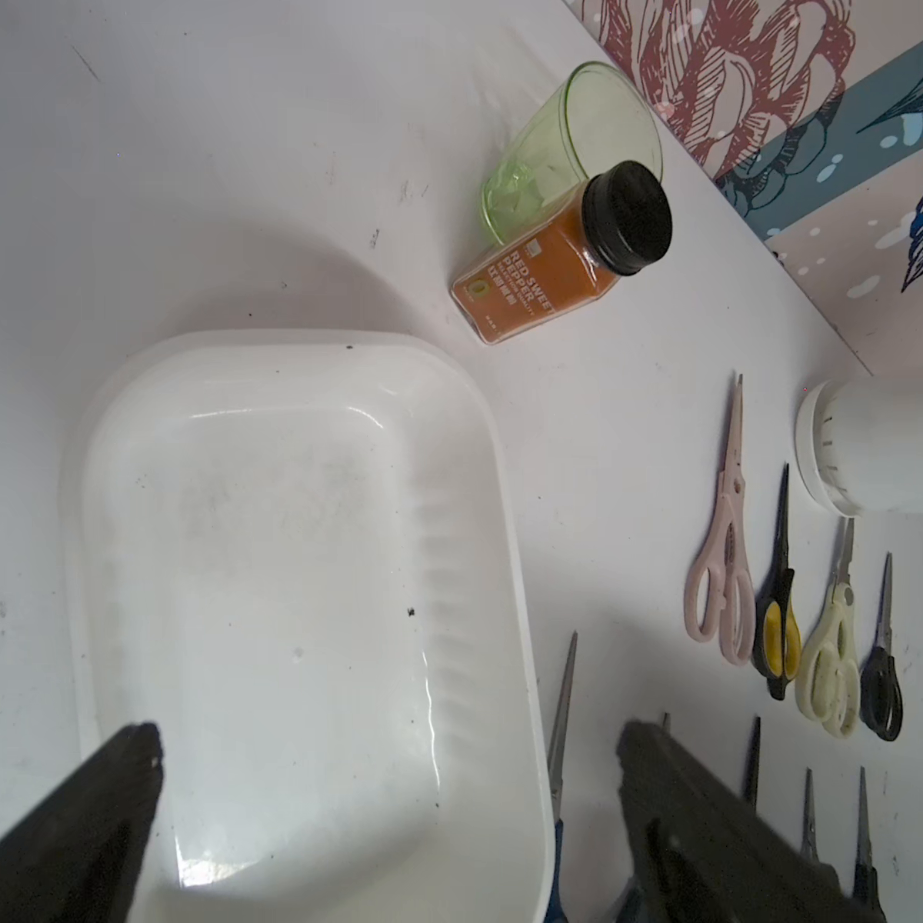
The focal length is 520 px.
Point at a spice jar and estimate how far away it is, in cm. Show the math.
Location: (608, 232)
Endpoints: (543, 220), (593, 300)
Size in the image = sqrt((593 - 543)^2 + (300 - 220)^2) = 94 px
Real size ≈ 4.2 cm
Depth = focal length * real size / size in the image = 520 * 4.2 / 94 = 23.2 cm
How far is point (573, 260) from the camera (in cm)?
23.4
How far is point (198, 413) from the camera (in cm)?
23.0
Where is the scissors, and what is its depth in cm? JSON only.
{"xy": [721, 559], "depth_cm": 38.7}
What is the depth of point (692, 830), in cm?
7.4
